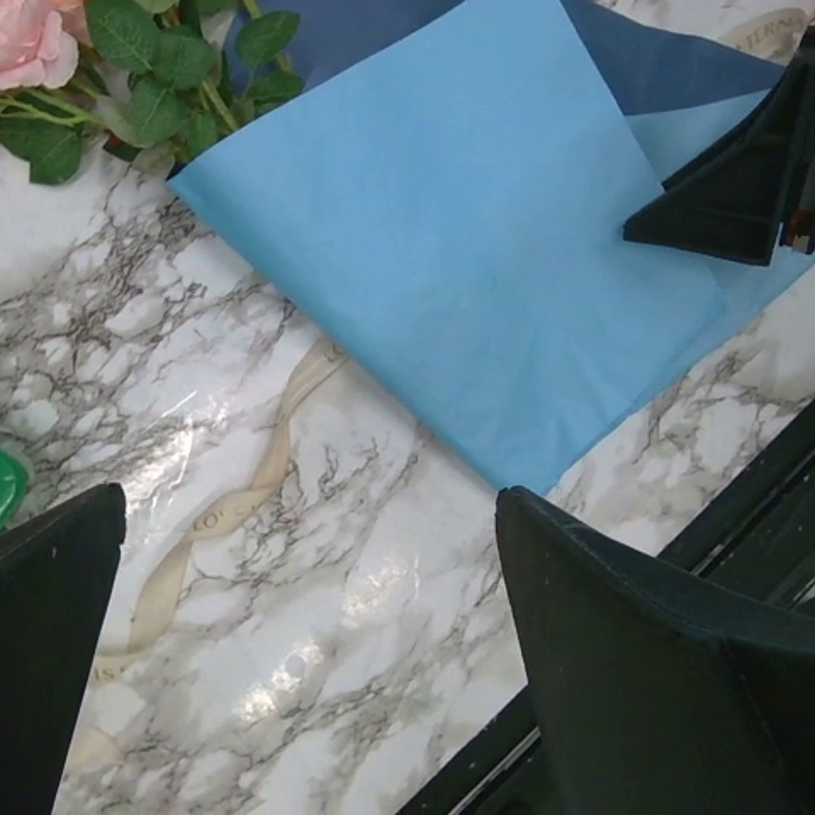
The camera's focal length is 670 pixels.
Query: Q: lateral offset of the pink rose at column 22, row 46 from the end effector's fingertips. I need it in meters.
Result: 0.171m to the left.
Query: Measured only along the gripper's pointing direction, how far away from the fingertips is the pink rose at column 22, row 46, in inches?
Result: 12.6in.
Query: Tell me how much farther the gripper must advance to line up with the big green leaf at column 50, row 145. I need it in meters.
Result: 0.317m.
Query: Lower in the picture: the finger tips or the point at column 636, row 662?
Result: The point at column 636, row 662.
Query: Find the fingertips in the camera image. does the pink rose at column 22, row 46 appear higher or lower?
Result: Higher.
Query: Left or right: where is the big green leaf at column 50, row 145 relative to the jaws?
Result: Left.
